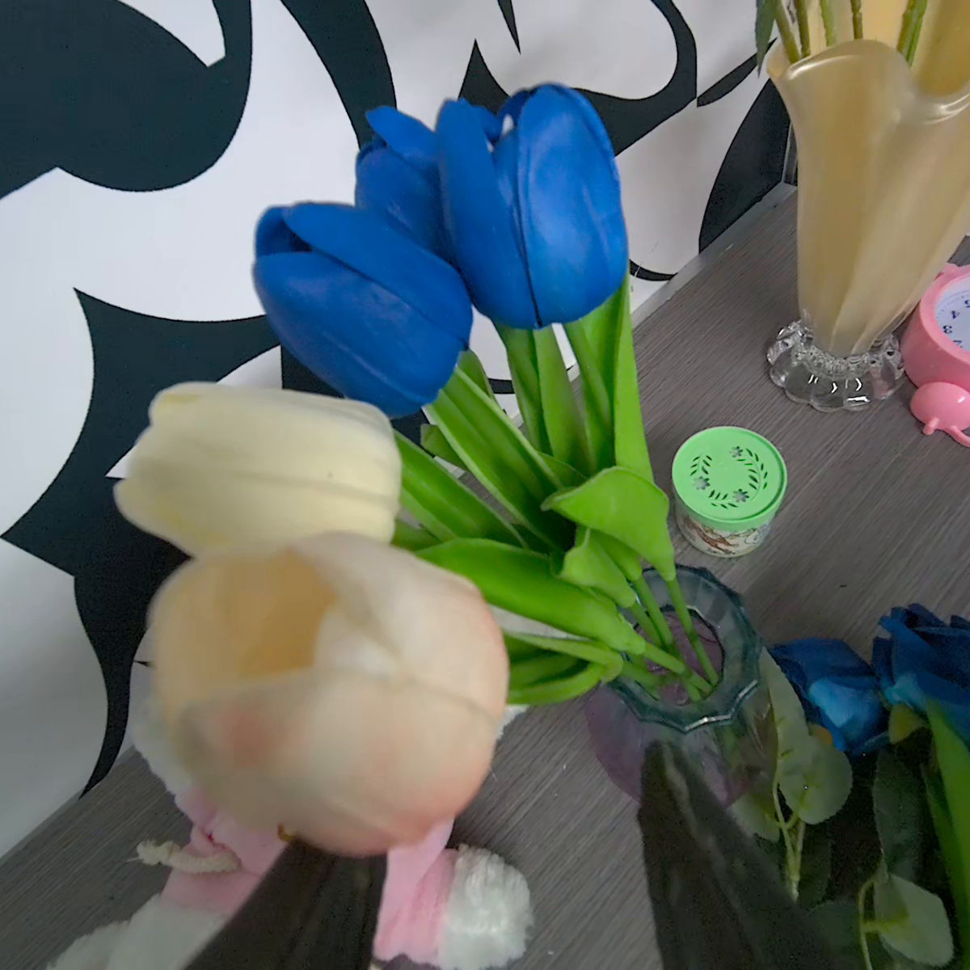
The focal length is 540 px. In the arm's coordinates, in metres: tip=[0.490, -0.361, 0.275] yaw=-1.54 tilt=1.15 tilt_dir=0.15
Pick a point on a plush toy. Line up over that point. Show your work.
Plush toy: pixel (456, 917)
Spot straight below the gripper: (506, 773)
Error right in the picture ≈ -0.077 m
Error up in the picture ≈ -0.018 m
Picture right, in the arm's axes = (cos(yaw), sin(yaw)) = (cos(-1.54), sin(-1.54)) = (0.031, -1.000)
Picture up, in the arm's axes = (-sin(yaw), cos(yaw)) = (1.000, 0.031)
Move = error right × picture right + error up × picture up = -0.077 × (0.031, -1.000) + (-0.018) × (1.000, 0.031) = (-0.020, 0.076) m
New position = tip + move = (0.490, -0.361) + (-0.020, 0.076) = (0.470, -0.285) m
Distance to move = √((-0.020)² + 0.076²) = 0.079 m
Lined up already (within 0.02 m)? 0.079 ≥ 0.02, so no
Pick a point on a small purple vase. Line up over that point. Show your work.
Small purple vase: pixel (710, 725)
Spot straight below the gripper: (506, 773)
Error right in the picture ≈ 0.046 m
Error up in the picture ≈ 0.033 m
Picture right, in the arm's axes = (cos(yaw), sin(yaw)) = (cos(-1.54), sin(-1.54)) = (0.031, -1.000)
Picture up, in the arm's axes = (-sin(yaw), cos(yaw)) = (1.000, 0.031)
Move = error right × picture right + error up × picture up = 0.046 × (0.031, -1.000) + 0.033 × (1.000, 0.031) = (0.034, -0.045) m
New position = tip + move = (0.490, -0.361) + (0.034, -0.045) = (0.524, -0.406) m
Distance to move = √(0.034² + (-0.045)²) = 0.056 m
Lined up already (within 0.02 m)? 0.056 ≥ 0.02, so no
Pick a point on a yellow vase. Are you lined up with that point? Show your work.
Yellow vase: pixel (914, 136)
Spot straight below the gripper: (506, 773)
Error right in the picture ≈ 0.176 m
Error up in the picture ≈ 0.239 m
Picture right, in the arm's axes = (cos(yaw), sin(yaw)) = (cos(-1.54), sin(-1.54)) = (0.031, -1.000)
Picture up, in the arm's axes = (-sin(yaw), cos(yaw)) = (1.000, 0.031)
Move = error right × picture right + error up × picture up = 0.176 × (0.031, -1.000) + 0.239 × (1.000, 0.031) = (0.244, -0.169) m
New position = tip + move = (0.490, -0.361) + (0.244, -0.169) = (0.734, -0.530) m
Distance to move = √(0.244² + (-0.169)²) = 0.297 m
Lined up (within 0.02 m)? 0.297 ≥ 0.02, so no
